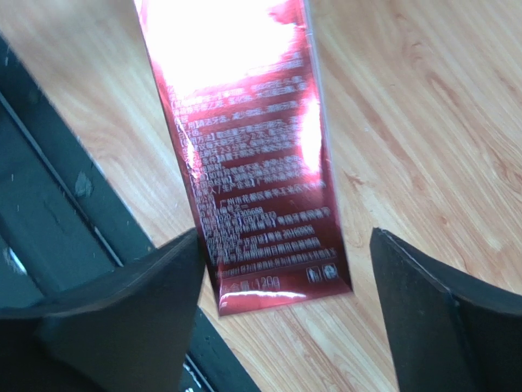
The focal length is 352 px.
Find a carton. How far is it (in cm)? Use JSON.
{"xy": [257, 163], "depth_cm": 13.7}
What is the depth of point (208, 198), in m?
0.136
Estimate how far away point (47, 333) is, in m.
0.054
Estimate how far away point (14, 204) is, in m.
0.319
